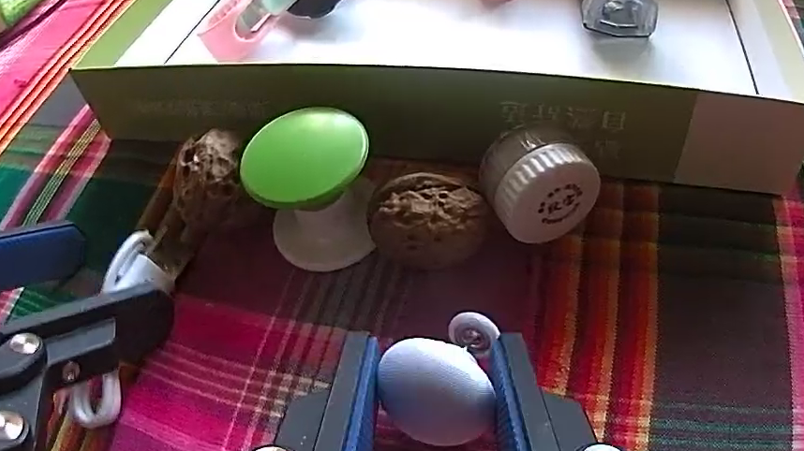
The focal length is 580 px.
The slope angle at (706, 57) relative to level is 1°.
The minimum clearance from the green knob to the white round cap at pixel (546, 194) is 3.1 cm.
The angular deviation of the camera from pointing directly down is 39°.
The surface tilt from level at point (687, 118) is 89°.
